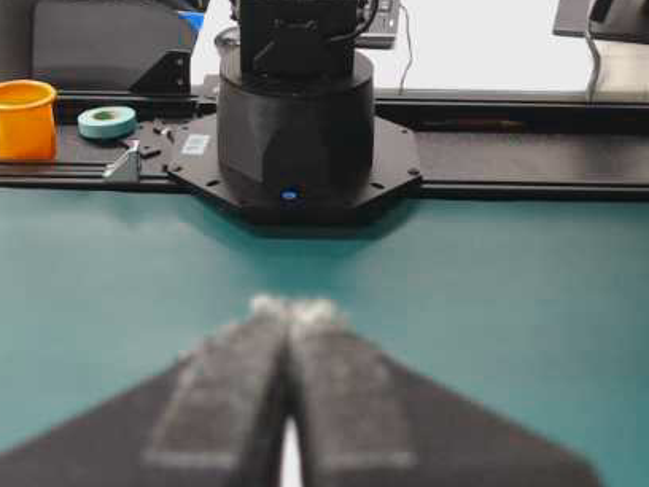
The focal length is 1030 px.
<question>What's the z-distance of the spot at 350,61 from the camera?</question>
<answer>0.773 metres</answer>
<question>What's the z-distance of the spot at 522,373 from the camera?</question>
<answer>0.633 metres</answer>
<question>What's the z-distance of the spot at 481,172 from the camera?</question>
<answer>0.883 metres</answer>
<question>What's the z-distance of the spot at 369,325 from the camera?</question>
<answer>0.673 metres</answer>
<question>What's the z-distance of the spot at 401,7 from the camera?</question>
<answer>1.293 metres</answer>
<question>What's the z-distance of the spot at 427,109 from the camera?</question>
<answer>0.978 metres</answer>
